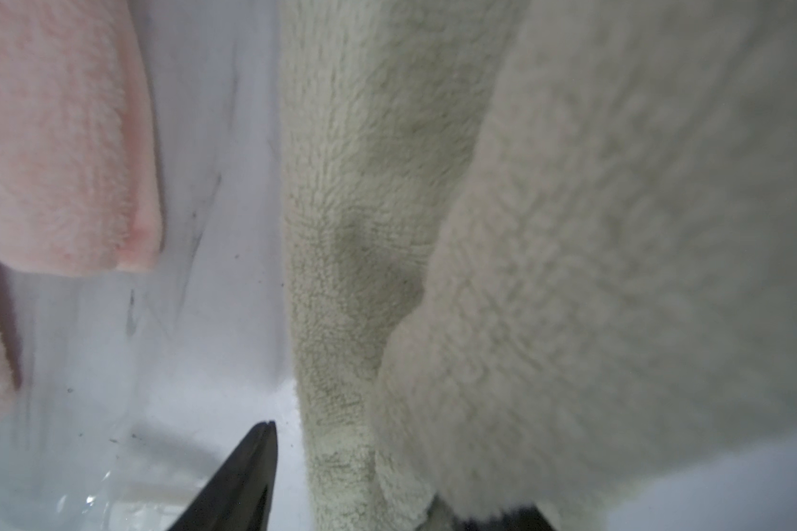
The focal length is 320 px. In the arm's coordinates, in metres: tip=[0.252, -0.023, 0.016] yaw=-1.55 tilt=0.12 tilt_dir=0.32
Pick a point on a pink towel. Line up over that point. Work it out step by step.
Pink towel: at (25, 120)
Going straight down, the gripper lands at: (369, 402)
Gap right in the image ≈ -0.072 m
Gap up in the image ≈ 0.083 m
Image right, in the arm's axes = (cos(yaw), sin(yaw)) = (cos(-1.55), sin(-1.55)) = (0.021, -1.000)
Image up, in the arm's axes = (-sin(yaw), cos(yaw)) = (1.000, 0.021)
Move = gap right × image right + gap up × image up = -0.072 × (0.021, -1.000) + 0.083 × (1.000, 0.021) = (0.081, 0.074) m
New position = tip + move = (0.252, -0.023) + (0.081, 0.074) = (0.333, 0.051) m
Length of the move = √(0.081² + 0.074²) = 0.110 m
Lined up already (within 0.02 m)? 0.110 ≥ 0.02, so no
